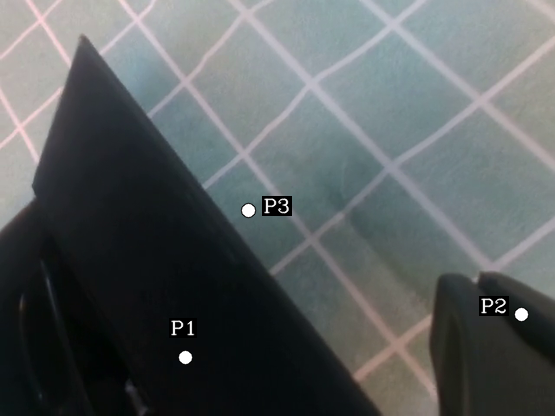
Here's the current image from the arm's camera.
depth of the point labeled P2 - 9.2 cm.
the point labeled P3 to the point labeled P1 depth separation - 7.5 cm.
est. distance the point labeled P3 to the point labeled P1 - 8.7 cm.
